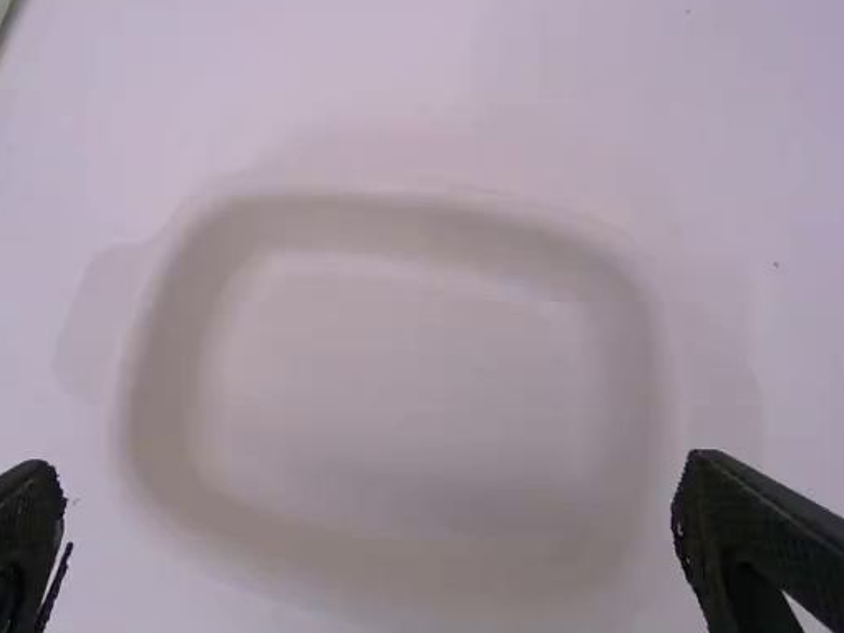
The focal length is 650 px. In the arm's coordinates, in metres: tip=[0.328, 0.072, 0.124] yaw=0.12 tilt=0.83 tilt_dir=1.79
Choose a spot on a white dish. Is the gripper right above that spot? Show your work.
White dish: at (398, 221)
Where the gripper would land: (417, 503)
Gap right in the picture ~ -0.003 m
Gap up in the picture ~ 0.104 m
Picture right, in the arm's axes = (cos(yaw), sin(yaw)) = (cos(0.12), sin(0.12)) = (0.993, 0.120)
Picture up, in the arm's axes = (-sin(yaw), cos(yaw)) = (-0.120, 0.993)
Move = gap right * picture right + gap up * picture up = -0.003 * (0.993, 0.120) + 0.104 * (-0.120, 0.993) = (-0.015, 0.103) m
Target = tip + move = (0.328, 0.072) + (-0.015, 0.103) = (0.313, 0.175) m
Distance to move = sqrt((-0.015)**2 + 0.103**2) = 0.104 m
Lined up (within 0.02 m)? 0.104 >= 0.02, so no
